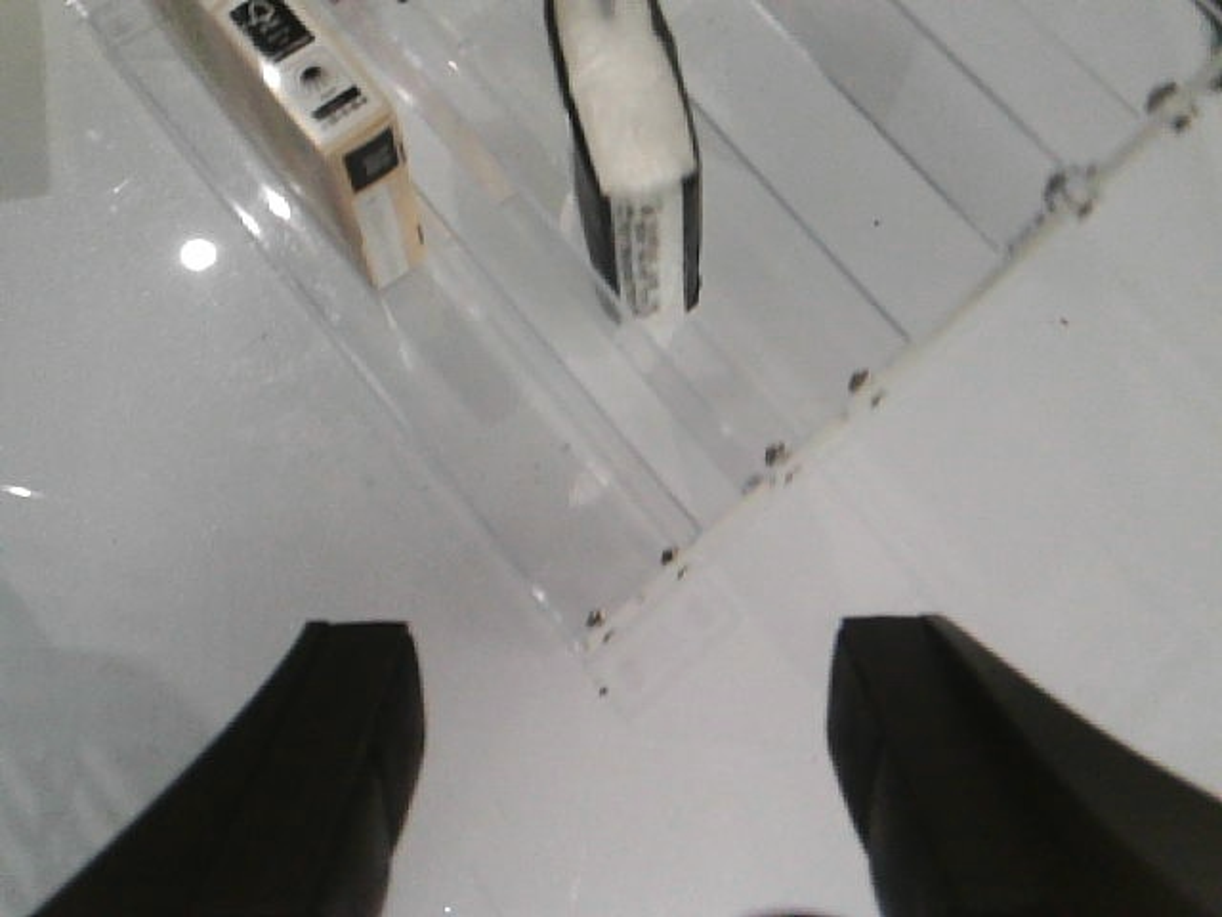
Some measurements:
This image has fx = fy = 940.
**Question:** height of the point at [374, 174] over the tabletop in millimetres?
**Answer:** Its height is 72 mm.

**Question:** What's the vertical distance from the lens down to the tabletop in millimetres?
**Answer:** It's 321 mm up.

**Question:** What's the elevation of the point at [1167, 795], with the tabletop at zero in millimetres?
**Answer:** It's 244 mm up.

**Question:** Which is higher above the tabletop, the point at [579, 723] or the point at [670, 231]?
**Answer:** The point at [670, 231] is higher.

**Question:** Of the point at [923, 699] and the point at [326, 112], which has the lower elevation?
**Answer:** The point at [326, 112] is lower.

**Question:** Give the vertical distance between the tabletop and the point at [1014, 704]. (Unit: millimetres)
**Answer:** Its height is 231 mm.

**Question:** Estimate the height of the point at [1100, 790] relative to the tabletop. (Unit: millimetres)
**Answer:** Its height is 243 mm.

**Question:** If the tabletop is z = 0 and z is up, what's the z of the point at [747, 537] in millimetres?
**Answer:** It's 0 mm up.

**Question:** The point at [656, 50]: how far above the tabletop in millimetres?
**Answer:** It's 153 mm up.

